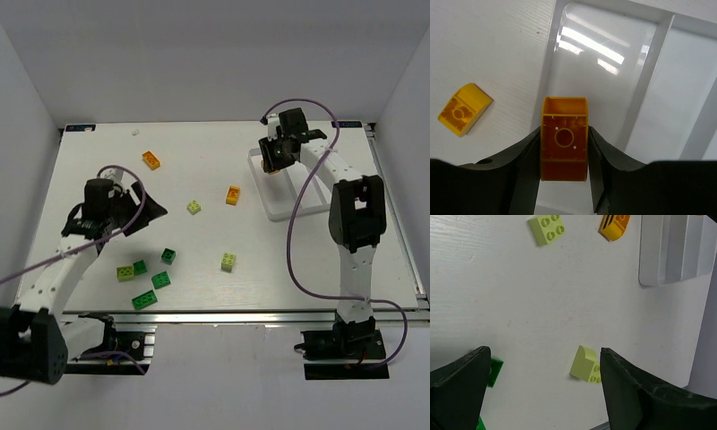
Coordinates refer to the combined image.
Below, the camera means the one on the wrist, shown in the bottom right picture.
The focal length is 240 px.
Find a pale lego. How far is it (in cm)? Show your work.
Pixel: (547, 226)
Endpoints: (533, 233), (561, 220)
Apparent span = sqrt((561 - 533)^2 + (233 - 220)^2) = 31 px
True span ≈ 3.6 cm
Distance = focal length * true span / apparent span = 240 * 3.6 / 31 = 27.9 cm
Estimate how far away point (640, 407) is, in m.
0.079
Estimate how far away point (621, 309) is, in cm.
42.5
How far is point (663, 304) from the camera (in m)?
0.522
